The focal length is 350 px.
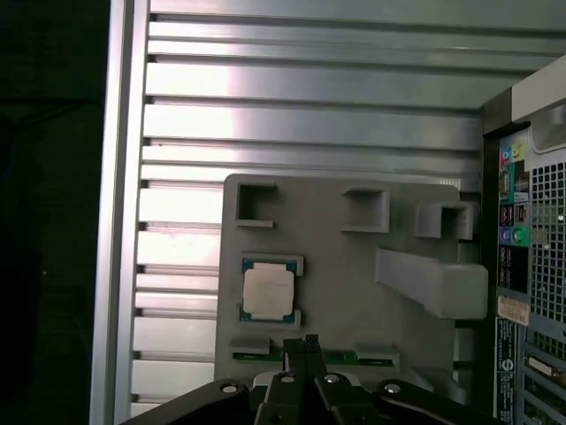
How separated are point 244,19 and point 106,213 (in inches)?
8.88

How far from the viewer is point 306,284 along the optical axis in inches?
12.59

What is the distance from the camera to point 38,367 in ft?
3.80

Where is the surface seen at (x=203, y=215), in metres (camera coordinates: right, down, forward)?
(-0.072, -0.001, 0.328)

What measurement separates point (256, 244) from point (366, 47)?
215 millimetres

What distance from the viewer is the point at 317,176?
1.084 feet

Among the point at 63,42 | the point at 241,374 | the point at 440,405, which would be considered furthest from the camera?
the point at 63,42

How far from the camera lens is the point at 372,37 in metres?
0.33

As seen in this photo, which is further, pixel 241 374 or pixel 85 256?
pixel 85 256

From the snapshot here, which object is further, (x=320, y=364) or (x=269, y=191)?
(x=269, y=191)

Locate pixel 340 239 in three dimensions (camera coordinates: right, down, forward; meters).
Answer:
(0.054, 0.021, 0.321)

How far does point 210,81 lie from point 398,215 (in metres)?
0.22

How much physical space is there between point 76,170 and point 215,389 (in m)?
1.26

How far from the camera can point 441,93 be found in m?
0.33

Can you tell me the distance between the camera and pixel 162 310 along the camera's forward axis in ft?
1.07

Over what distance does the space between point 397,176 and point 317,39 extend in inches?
5.96

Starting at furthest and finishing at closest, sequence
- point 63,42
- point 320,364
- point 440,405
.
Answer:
point 63,42
point 320,364
point 440,405

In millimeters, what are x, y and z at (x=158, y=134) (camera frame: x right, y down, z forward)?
(-116, -77, 330)

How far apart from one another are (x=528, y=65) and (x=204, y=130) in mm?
316

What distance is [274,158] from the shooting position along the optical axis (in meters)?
0.33

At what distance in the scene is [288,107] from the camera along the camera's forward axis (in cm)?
33.2

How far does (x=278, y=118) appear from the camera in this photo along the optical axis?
0.33 meters

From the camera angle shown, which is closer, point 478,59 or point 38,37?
point 478,59
